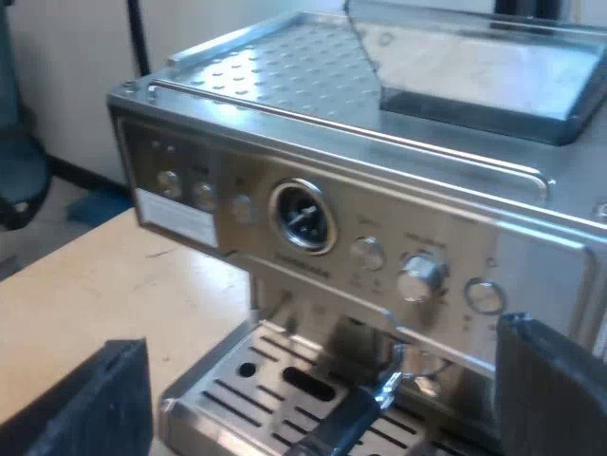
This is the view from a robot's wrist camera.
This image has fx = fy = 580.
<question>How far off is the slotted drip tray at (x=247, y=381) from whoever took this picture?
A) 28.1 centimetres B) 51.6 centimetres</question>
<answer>B</answer>
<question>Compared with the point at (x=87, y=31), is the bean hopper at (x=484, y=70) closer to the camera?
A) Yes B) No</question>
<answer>A</answer>
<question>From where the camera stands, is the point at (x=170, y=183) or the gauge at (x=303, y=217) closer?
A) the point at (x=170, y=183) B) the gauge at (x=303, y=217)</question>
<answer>B</answer>
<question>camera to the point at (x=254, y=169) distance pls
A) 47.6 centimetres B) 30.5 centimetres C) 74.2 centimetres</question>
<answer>B</answer>
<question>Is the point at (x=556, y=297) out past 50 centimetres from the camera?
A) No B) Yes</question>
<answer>A</answer>
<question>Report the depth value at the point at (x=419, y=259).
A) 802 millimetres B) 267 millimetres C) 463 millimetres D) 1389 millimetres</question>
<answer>B</answer>
